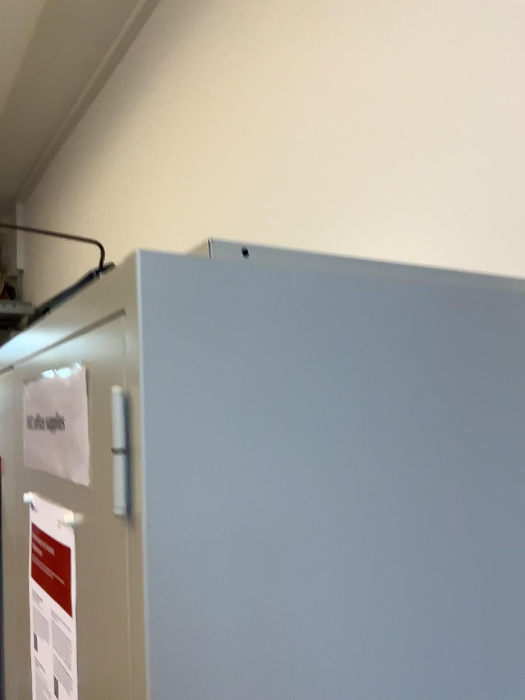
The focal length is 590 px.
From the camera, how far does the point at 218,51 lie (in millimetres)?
1444

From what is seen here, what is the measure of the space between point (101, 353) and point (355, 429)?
0.23 meters

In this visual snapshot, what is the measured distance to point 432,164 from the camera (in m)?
0.86

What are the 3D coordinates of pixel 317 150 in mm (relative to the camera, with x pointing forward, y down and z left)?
(1101, -360, -105)

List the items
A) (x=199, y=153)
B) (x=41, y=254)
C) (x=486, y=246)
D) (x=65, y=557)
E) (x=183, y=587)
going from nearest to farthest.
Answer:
(x=183, y=587) < (x=65, y=557) < (x=486, y=246) < (x=199, y=153) < (x=41, y=254)

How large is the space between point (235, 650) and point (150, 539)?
103 millimetres

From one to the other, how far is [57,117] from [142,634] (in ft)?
8.46

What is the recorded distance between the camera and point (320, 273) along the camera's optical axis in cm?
51

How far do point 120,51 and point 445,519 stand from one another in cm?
201

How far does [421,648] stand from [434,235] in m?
0.56

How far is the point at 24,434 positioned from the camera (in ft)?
2.30

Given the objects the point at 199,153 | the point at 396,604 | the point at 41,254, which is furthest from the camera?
the point at 41,254

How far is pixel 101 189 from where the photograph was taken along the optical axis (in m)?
2.22

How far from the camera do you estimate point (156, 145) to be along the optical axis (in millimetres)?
1770

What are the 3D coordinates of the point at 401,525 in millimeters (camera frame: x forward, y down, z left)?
(522, 162, -125)

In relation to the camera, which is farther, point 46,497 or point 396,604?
point 46,497

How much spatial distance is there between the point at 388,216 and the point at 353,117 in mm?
204

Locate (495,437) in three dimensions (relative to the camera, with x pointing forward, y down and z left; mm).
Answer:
(606, 98, -241)

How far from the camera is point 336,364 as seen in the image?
504mm

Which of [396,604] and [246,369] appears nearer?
[246,369]

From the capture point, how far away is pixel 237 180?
4.44ft

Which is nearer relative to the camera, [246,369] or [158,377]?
[158,377]

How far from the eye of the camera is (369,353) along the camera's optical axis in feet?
1.72
